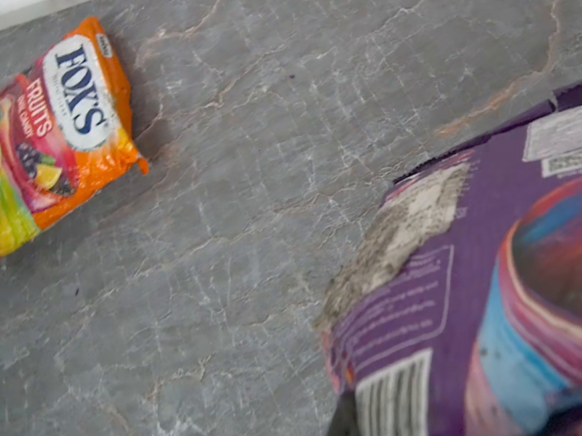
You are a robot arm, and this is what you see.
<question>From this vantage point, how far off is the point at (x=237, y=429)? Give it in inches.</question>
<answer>10.8 inches.</answer>
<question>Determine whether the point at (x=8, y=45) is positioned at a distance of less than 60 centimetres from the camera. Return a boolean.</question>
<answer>true</answer>
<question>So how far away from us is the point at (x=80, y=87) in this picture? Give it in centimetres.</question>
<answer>32.8 centimetres.</answer>
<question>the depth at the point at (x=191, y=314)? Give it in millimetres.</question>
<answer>Somewhere near 299 millimetres.</answer>
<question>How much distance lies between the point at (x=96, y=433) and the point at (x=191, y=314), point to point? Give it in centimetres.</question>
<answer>My estimate is 8.4 centimetres.</answer>
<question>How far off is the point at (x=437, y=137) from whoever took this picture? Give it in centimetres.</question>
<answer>Roughly 25.5 centimetres from the viewpoint.</answer>
